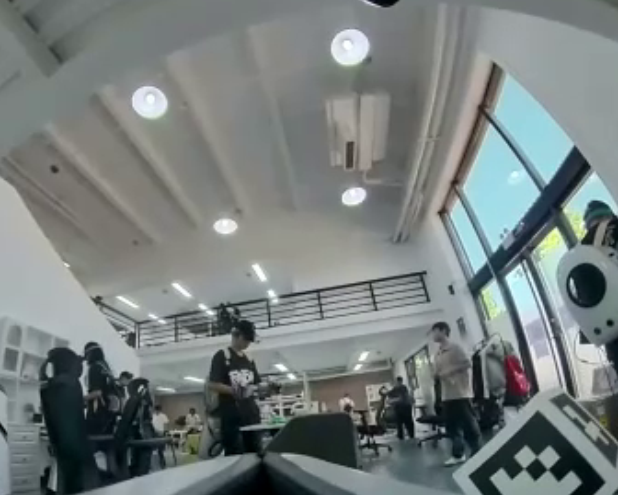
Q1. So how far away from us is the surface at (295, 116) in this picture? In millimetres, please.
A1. Maybe 5248 millimetres.

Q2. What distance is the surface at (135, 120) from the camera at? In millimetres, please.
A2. It's roughly 4654 millimetres from the lens.

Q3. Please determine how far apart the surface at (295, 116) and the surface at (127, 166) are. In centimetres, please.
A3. Close to 363.8 centimetres.

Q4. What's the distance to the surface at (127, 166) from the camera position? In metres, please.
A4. 5.333 metres.

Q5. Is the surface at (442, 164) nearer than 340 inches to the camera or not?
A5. Yes

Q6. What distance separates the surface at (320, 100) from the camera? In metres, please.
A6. It's about 5.036 metres away.

